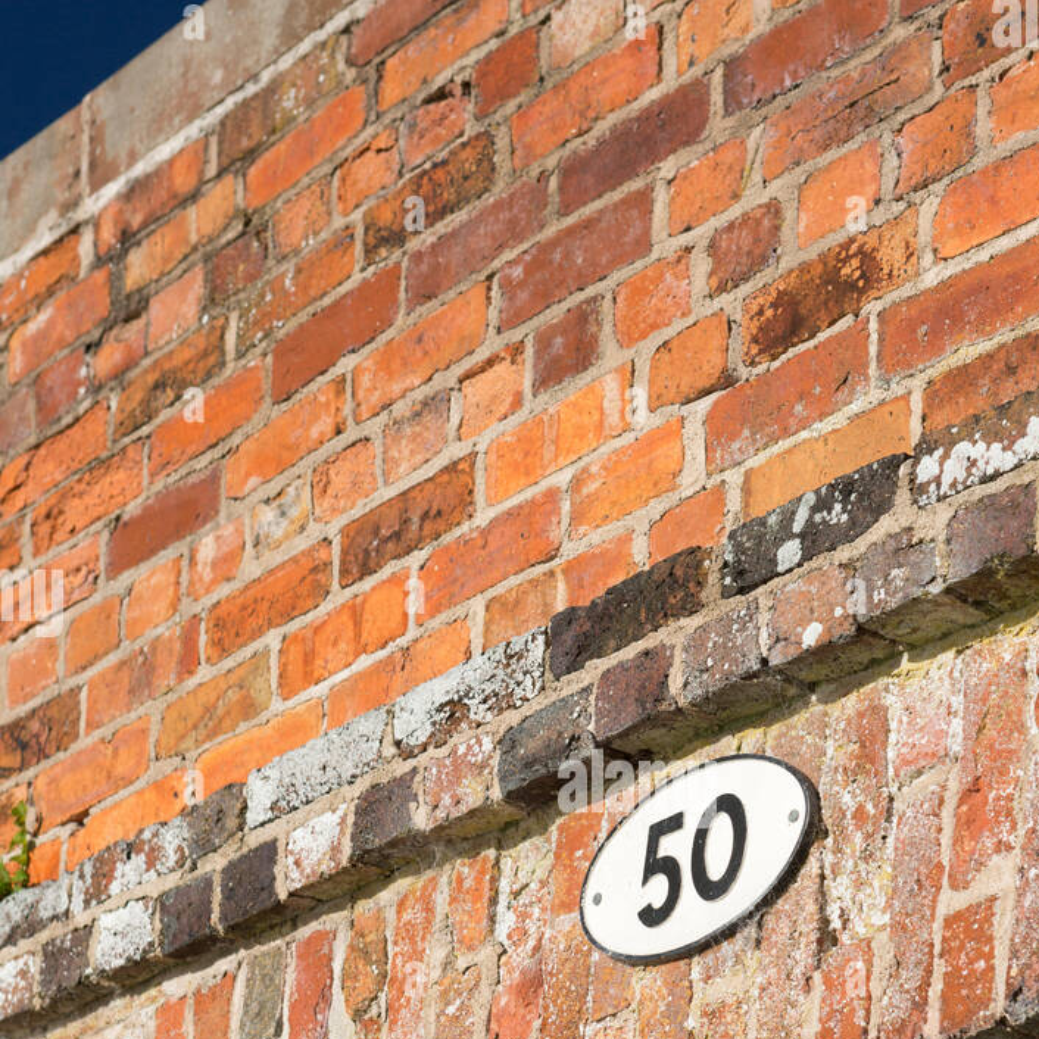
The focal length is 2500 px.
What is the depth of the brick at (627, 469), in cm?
314.8
